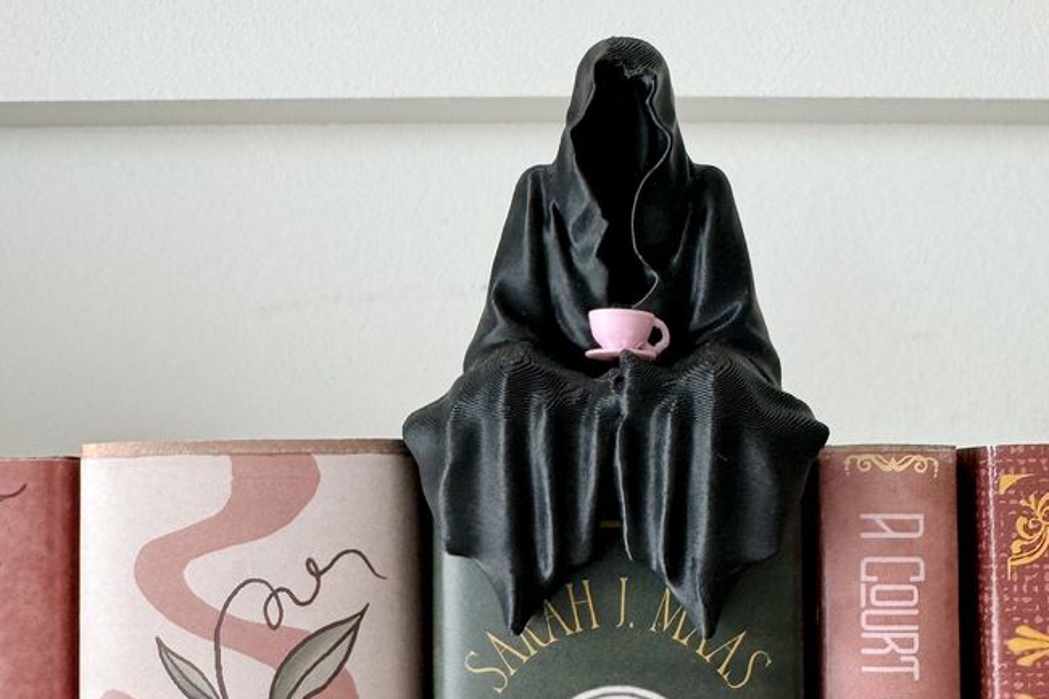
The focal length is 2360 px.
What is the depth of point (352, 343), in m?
0.418
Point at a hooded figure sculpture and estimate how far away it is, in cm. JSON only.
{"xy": [637, 406], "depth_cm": 31.8}
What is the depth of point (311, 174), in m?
0.417
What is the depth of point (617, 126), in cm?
35.0
